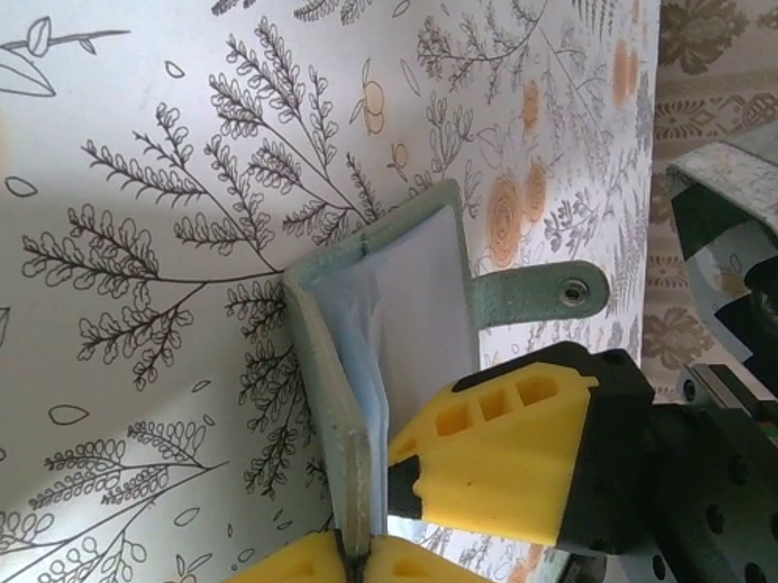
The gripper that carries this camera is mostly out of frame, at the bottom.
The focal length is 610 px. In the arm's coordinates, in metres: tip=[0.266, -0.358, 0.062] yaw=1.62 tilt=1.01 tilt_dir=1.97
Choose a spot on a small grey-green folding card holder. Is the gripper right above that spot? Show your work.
Small grey-green folding card holder: pixel (388, 305)
Going straight down, the gripper lands at: (158, 502)
Gap right in the image ≈ 0.080 m
Gap up in the image ≈ 0.032 m
Image right, in the arm's axes = (cos(yaw), sin(yaw)) = (cos(1.62), sin(1.62)) = (-0.049, 0.999)
Image up, in the arm's axes = (-sin(yaw), cos(yaw)) = (-0.999, -0.049)
Move = gap right · image right + gap up · image up = 0.080 · (-0.049, 0.999) + 0.032 · (-0.999, -0.049) = (-0.036, 0.078) m
Goal = tip + move = (0.266, -0.358) + (-0.036, 0.078) = (0.230, -0.280) m
Length of the move = √((-0.036)² + 0.078²) = 0.086 m
Lined up (within 0.02 m)? 0.086 ≥ 0.02, so no
